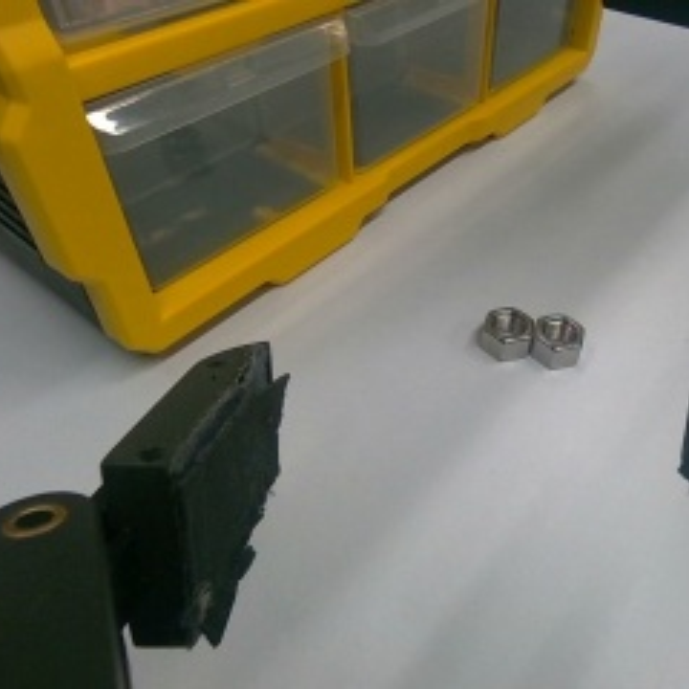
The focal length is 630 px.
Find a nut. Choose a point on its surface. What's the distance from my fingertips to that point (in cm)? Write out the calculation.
Where the fingertips would meet: at (481, 386), depth ≈ 11.4 cm
Nut: at (506, 334), depth ≈ 26.4 cm
Forward = object depth − fingertip depth = 26.4 − 11.4 = 15.0 cm
Right of the fingertips ≈ 2.4 cm
Down from the fingertips ≈ -1.2 cm
Straight-line distance = √(forward² + right² + down²) = √(15.0² + 2.4² + (-1.2)²) = 15.2 cm
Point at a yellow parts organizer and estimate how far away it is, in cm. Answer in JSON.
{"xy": [205, 130], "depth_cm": 23.7}
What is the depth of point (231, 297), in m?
0.271
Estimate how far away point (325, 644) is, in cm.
18.6
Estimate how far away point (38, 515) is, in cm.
6.4
